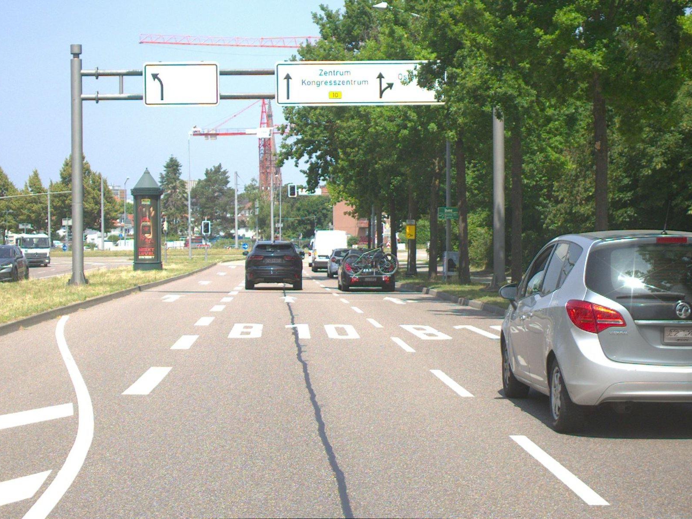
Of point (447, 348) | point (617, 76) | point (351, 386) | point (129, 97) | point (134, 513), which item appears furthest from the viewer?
point (129, 97)

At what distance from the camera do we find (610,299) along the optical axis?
10.7 metres

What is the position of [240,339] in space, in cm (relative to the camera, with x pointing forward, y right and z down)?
(2261, -161, 122)

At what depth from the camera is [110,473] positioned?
967cm

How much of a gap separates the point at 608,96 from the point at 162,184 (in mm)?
50973

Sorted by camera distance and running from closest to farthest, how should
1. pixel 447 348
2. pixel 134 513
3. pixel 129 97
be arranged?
pixel 134 513 → pixel 447 348 → pixel 129 97

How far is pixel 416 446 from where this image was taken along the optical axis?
36.4 ft

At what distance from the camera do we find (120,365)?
58.4ft

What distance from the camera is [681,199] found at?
52.4 metres

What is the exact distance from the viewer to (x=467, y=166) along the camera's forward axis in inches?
2241

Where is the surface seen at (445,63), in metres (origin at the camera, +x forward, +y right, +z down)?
(38.55, 2.58, -5.05)

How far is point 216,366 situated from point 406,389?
131 inches

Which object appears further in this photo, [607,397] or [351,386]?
[351,386]

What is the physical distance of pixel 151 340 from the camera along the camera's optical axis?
22144 mm

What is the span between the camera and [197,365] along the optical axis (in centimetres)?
1786

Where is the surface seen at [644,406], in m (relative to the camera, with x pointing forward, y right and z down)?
(10.43, 2.09, 1.03)

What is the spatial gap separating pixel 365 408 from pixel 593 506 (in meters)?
5.19

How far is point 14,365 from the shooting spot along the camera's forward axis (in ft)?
57.8

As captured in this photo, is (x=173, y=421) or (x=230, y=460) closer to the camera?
(x=230, y=460)

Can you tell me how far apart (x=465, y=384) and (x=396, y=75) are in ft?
92.2

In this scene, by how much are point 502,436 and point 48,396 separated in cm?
494

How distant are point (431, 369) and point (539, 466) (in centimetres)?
776

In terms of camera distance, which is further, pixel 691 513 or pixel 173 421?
pixel 173 421
